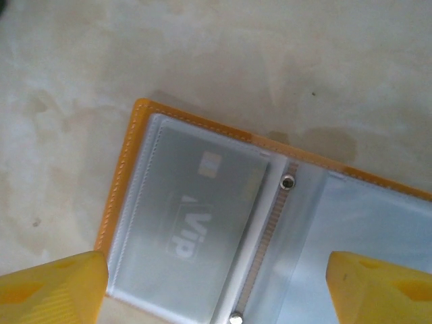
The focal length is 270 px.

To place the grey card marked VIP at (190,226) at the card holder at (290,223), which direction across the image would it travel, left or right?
right
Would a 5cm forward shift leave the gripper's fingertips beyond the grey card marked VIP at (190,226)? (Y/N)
Y
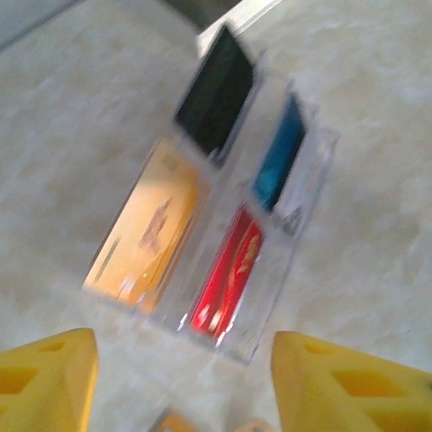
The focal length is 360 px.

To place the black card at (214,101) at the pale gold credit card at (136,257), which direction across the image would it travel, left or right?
left
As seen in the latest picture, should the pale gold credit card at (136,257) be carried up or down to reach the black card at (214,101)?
up
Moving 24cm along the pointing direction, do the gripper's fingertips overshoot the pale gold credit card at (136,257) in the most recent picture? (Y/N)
Y
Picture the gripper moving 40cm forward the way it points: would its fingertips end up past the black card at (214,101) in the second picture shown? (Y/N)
Y
